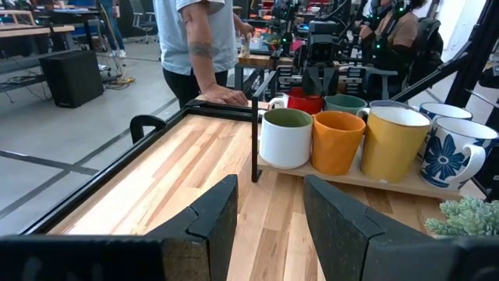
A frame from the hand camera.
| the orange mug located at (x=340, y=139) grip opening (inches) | 3 |
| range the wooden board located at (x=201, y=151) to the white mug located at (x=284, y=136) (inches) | 10 |
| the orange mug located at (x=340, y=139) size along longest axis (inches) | 5 |
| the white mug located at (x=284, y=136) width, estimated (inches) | 4 |
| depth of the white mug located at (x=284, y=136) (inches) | 18 |
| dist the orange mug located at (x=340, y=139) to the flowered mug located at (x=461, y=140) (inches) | 7 |
